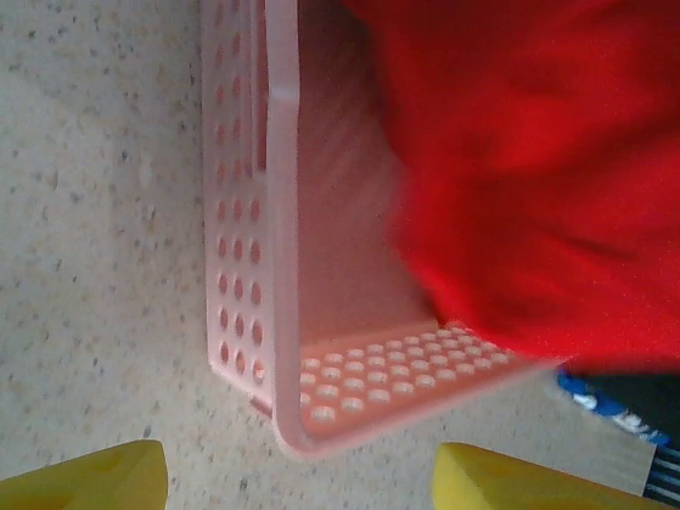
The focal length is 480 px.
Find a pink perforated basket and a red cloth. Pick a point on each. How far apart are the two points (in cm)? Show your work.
Pink perforated basket: pixel (322, 329), depth ≈ 26.1 cm
Red cloth: pixel (533, 110), depth ≈ 14.5 cm
Gap across the image ≈ 9.6 cm
Depth gap = 26.1 - 14.5 = 11.6 cm
Distance = √(gap across the image² + depth gap²) = √(9.6² + 11.6²) = 15.1 cm
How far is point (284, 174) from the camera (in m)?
0.140
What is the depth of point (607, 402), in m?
0.436
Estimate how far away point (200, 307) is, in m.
0.219
